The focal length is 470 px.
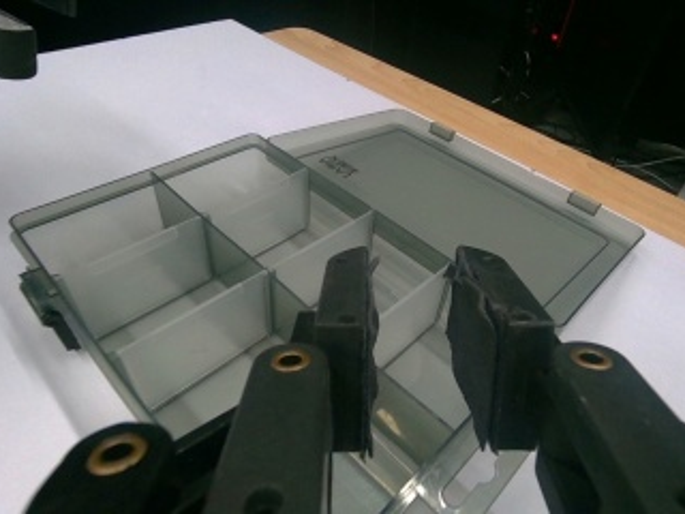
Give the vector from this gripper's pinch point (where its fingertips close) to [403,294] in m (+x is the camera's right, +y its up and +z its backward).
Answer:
(0.016, -0.011, -0.125)

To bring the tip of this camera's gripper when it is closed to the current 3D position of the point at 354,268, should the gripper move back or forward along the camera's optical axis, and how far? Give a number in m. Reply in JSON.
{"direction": "back", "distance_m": 0.019}

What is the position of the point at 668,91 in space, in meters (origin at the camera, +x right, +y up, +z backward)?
(1.139, 0.580, -1.543)

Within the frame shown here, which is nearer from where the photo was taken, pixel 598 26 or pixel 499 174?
pixel 499 174

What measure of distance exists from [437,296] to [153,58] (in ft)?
1.263

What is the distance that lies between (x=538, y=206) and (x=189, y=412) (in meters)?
0.244

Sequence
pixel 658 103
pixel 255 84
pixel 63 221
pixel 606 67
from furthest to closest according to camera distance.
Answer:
pixel 658 103, pixel 606 67, pixel 255 84, pixel 63 221

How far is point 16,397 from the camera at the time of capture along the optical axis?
0.194 meters

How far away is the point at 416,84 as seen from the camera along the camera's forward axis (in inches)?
19.19

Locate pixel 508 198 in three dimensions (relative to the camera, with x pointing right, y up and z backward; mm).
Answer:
(113, 40, -309)

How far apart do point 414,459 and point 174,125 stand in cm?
30.0

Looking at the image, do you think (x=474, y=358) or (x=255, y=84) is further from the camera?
(x=255, y=84)

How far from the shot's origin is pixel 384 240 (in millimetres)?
229

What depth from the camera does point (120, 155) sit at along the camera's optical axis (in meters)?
0.328

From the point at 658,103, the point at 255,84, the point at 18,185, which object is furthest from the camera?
the point at 658,103

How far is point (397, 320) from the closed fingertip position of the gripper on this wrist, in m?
0.079

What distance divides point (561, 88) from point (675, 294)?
1.754 m

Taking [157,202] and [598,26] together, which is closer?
[157,202]

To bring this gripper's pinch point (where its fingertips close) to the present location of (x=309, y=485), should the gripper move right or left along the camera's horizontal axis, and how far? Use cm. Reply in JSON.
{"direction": "left", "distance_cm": 1.9}

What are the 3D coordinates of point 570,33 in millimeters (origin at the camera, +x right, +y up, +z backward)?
(828, 813, -1630)

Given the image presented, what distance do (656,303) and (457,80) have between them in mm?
1340

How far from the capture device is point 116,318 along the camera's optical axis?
0.698 ft

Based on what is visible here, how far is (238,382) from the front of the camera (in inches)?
7.91

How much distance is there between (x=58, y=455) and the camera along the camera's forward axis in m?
0.177

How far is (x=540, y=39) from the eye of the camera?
5.389 ft

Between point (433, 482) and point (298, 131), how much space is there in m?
0.256

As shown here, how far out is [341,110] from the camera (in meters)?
0.393
